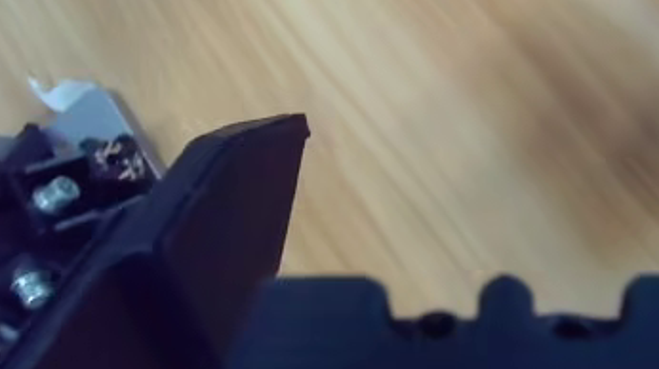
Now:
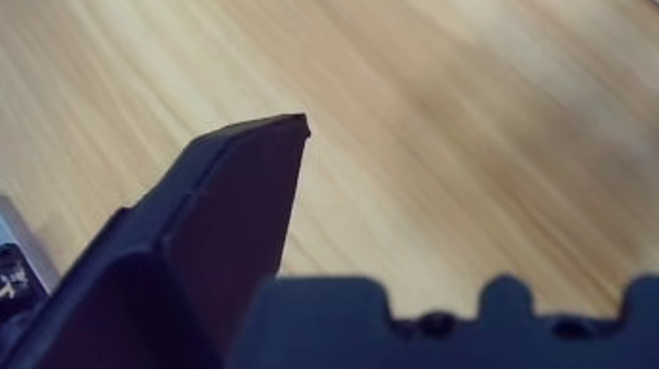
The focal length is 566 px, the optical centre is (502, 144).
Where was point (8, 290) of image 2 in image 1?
[130, 173]
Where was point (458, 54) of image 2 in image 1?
[563, 7]
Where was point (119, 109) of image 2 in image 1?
[240, 25]
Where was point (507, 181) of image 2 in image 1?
[599, 122]
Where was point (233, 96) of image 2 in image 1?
[351, 23]
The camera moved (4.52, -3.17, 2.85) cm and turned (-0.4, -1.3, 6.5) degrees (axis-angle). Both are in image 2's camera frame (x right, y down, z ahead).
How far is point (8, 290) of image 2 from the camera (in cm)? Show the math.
Same point in image 1: (130, 173)
Lens distortion: too large to triangulate
Estimated depth ~ 23.4 cm
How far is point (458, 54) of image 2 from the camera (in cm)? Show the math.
Same point in image 1: (563, 7)
Lens distortion: small
With the camera's turn undone = (563, 7) rotated by (0.4, 1.3, -6.5) degrees = (560, -4)
Shift in x = 560 - 458 = 102 px
Pixels from centre = 560 - 502 = 58 px
Depth = (focal length * move right - pixels from centre * move ahead) / shift = (566 * 4.52 - 58 * 2.85) / 102 = (2558.32 - 165.3) / 102 = 2393.02 / 102 = 23.5 cm
